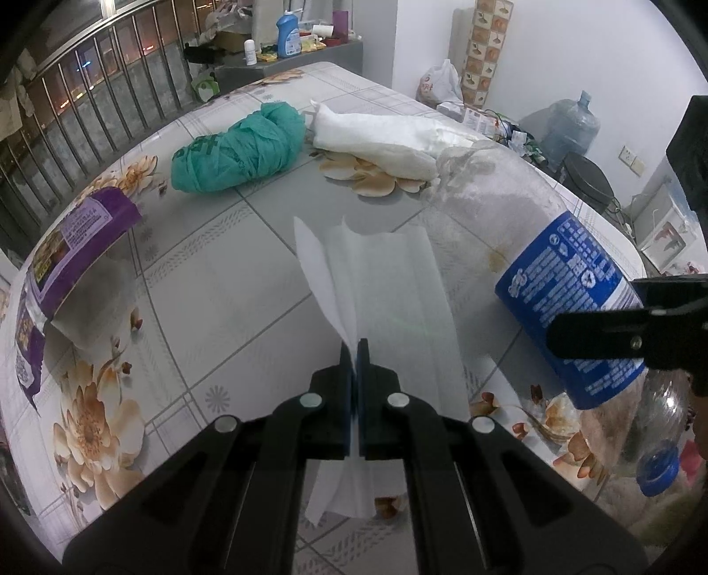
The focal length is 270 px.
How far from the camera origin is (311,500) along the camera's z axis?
3.50 inches

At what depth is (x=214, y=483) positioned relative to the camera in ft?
0.136

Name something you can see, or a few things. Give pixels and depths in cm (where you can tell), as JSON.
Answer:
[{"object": "dark bin", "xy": [588, 181]}, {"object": "metal railing", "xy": [89, 102]}, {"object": "white glove", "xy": [380, 141], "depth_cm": 20.1}, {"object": "blue detergent bottle", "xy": [290, 32]}, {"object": "large water jug", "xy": [571, 124]}, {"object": "white paper tissue", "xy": [390, 283], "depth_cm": 14.3}]

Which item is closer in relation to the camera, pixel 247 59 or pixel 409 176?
pixel 409 176

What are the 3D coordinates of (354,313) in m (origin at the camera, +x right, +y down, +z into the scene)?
(-0.001, 0.015, 0.131)

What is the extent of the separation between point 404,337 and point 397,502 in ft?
0.264

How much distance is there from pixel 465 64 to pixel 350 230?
157.1cm

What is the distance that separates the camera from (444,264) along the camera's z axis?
153 mm

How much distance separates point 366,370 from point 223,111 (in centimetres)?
33.6

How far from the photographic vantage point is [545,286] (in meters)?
0.093

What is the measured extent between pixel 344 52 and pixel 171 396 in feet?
4.066

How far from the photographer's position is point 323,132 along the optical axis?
0.660ft

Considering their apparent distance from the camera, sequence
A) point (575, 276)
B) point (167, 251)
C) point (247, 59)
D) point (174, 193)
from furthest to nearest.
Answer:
point (247, 59) > point (174, 193) > point (167, 251) > point (575, 276)

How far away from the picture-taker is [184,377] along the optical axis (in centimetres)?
11.4

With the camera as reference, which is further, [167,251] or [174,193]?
[174,193]

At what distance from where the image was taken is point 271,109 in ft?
0.563

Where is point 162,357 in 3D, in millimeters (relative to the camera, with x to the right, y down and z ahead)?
(-107, 42, 119)

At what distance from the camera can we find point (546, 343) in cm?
8.9
